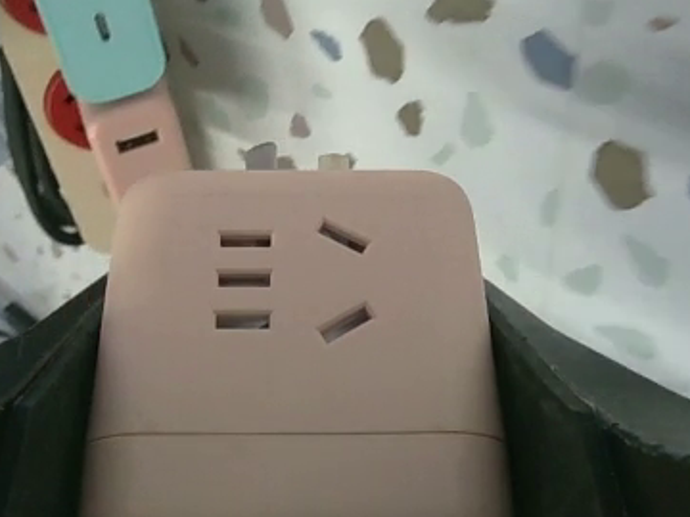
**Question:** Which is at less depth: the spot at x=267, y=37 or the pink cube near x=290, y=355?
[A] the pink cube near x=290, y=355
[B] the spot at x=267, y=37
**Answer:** [A]

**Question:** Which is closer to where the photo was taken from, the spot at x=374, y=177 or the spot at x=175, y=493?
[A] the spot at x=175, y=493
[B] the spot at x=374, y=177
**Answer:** [A]

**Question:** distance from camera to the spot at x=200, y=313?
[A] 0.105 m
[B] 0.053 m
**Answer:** [A]

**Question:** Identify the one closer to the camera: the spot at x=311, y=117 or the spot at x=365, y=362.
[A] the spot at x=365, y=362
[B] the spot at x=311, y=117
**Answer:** [A]

